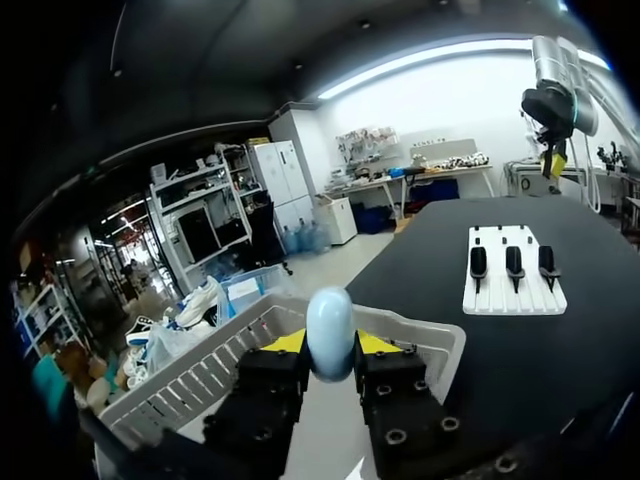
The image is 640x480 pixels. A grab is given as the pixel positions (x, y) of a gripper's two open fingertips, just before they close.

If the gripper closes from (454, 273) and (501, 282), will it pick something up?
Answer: Yes

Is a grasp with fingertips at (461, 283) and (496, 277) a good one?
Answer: Yes

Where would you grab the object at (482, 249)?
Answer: [[463, 273], [493, 273]]

